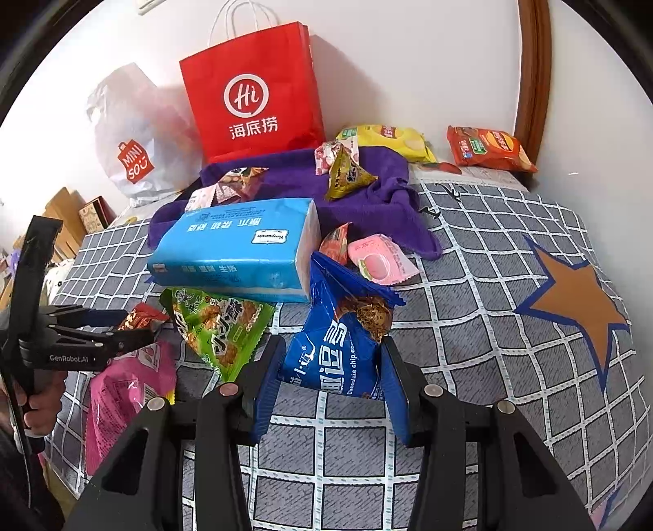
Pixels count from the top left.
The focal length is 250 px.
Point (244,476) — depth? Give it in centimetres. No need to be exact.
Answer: 12
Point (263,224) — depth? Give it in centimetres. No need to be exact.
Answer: 20
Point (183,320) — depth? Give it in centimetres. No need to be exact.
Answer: 16
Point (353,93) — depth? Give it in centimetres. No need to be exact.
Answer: 41
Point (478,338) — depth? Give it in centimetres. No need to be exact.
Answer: 16
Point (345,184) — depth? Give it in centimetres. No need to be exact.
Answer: 30
